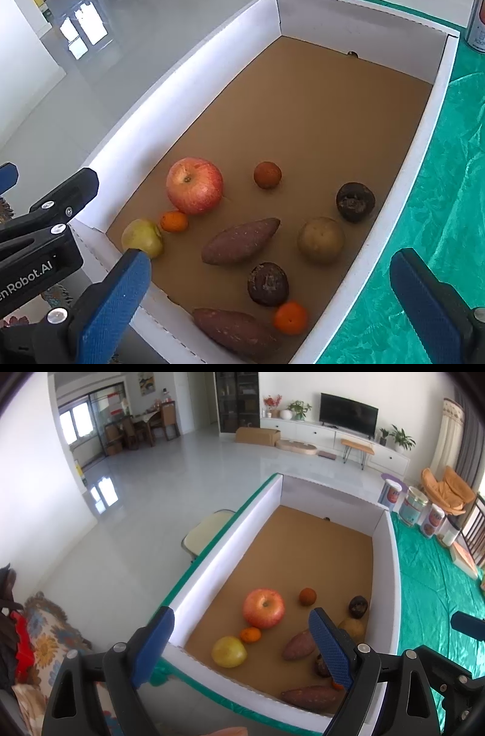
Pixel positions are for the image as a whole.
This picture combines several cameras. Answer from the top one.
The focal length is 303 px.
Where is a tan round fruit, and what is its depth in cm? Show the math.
Location: (321, 240)
Endpoints: (315, 264), (326, 217)
Span in pixels = √((326 - 315)² + (264 - 217)²) = 48 px
Actual span ≈ 4.5 cm
Distance = focal length · actual span / span in pixels = 303 · 4.5 / 48 = 28.4 cm
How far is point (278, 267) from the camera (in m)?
0.277
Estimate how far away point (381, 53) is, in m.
0.404
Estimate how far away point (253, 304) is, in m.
0.274
